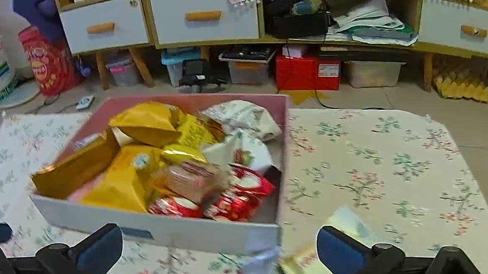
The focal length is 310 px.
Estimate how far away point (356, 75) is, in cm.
101.8
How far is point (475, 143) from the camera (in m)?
0.765
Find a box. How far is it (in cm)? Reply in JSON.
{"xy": [201, 234], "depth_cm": 24.7}
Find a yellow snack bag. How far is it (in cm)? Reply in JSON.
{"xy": [152, 123], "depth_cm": 30.8}
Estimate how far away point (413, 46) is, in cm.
86.0
